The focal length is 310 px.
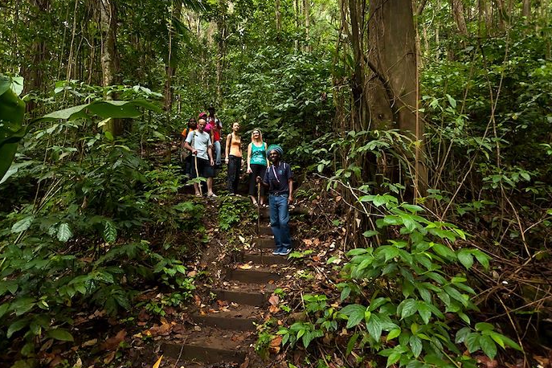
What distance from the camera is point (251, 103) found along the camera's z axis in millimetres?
7414

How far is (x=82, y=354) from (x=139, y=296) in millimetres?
807

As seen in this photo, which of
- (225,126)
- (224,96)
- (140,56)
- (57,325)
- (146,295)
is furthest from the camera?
(224,96)

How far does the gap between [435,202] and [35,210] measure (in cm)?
412

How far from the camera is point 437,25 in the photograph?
7208mm

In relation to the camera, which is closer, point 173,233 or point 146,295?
point 146,295

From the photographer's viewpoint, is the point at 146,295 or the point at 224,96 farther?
the point at 224,96

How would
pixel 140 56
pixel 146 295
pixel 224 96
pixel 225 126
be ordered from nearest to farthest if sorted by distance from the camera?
pixel 146 295
pixel 140 56
pixel 225 126
pixel 224 96

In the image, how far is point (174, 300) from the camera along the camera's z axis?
3.61 metres

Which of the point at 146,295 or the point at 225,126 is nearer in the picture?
the point at 146,295

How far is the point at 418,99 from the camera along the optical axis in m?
3.02

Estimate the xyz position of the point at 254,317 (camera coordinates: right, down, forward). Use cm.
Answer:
(-24, 146, 347)

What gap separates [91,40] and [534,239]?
6127mm

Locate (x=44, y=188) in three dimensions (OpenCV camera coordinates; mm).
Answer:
(-2903, 54, 3928)

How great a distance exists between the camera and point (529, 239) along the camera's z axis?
3.35 metres

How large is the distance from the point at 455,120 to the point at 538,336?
1993mm

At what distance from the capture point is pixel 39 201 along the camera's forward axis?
144 inches

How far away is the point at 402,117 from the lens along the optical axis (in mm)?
3153

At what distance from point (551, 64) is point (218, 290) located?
15.3 ft

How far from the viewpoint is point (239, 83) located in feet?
28.7

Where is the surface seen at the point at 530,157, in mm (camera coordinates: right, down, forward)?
(3118, -332, 3877)

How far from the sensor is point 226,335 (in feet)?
11.0

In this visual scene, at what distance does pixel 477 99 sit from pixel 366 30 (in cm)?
189
